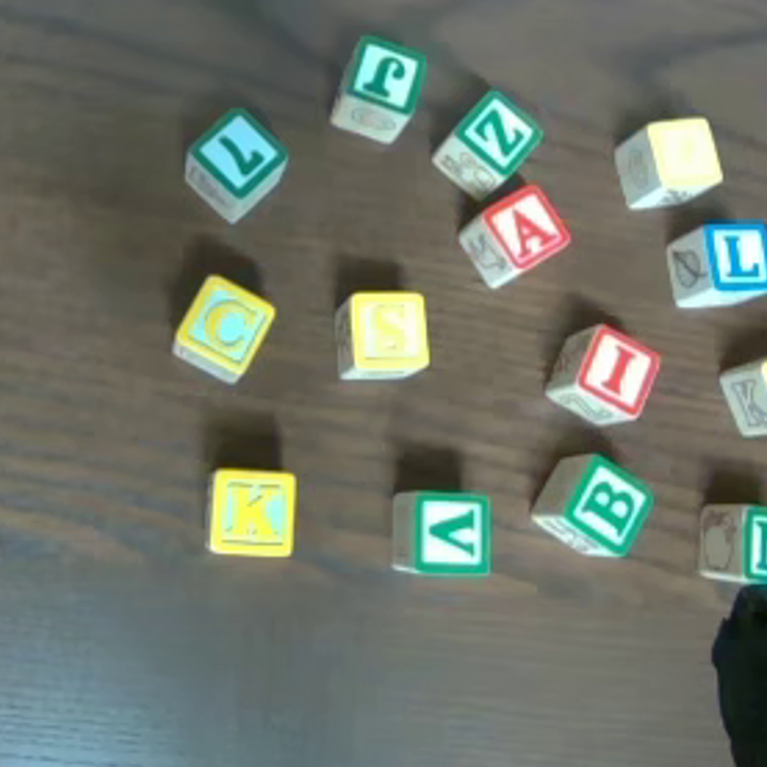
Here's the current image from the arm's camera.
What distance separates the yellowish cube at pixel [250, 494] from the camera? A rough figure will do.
33 cm or so.

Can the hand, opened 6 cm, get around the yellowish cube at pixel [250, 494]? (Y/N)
Y

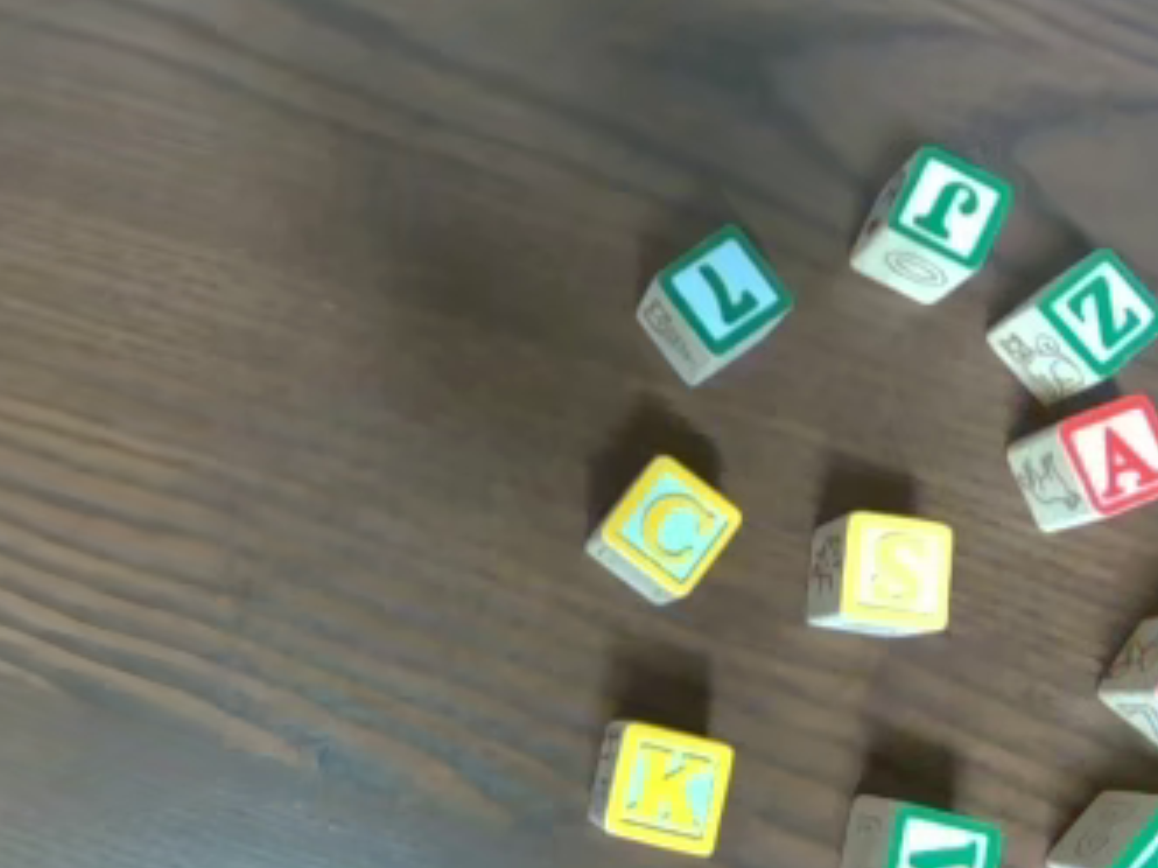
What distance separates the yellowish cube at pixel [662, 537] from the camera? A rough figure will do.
31 cm or so.

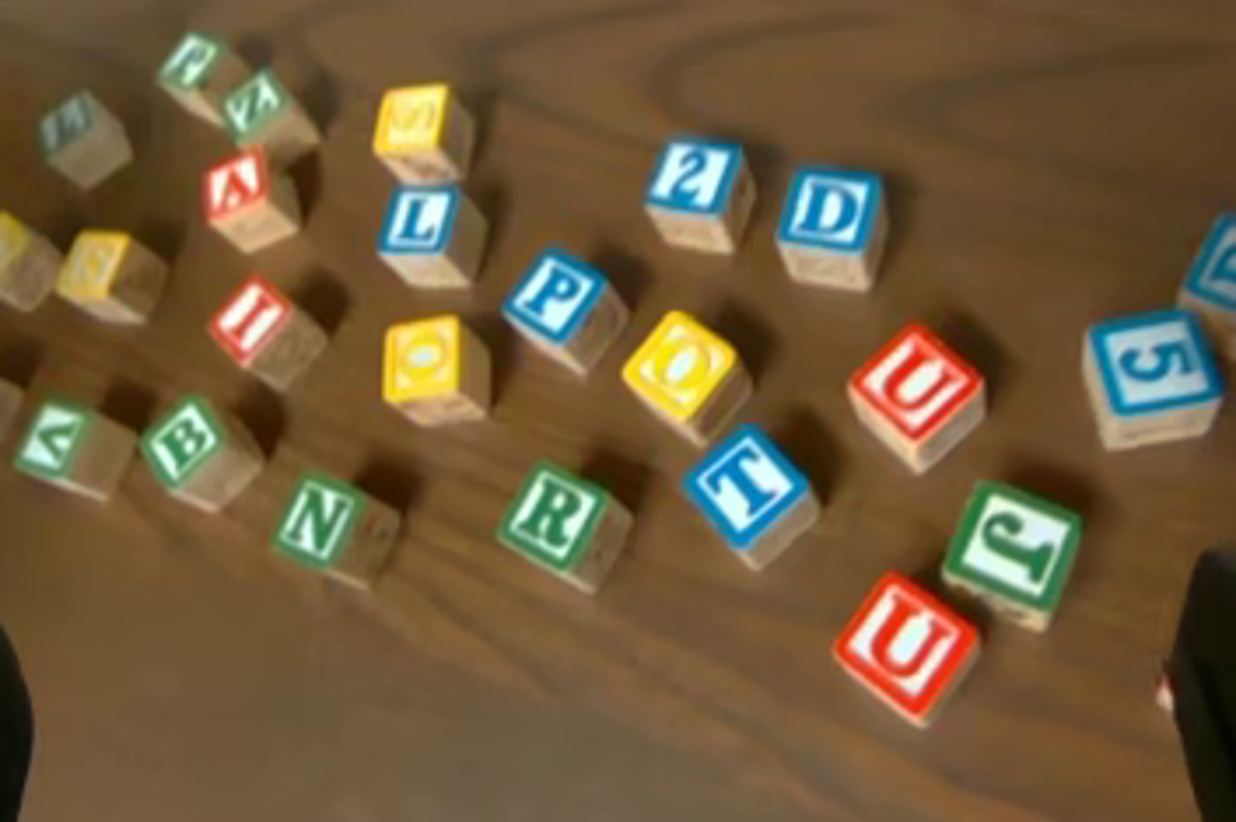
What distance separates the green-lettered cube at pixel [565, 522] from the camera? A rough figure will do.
37 cm or so.

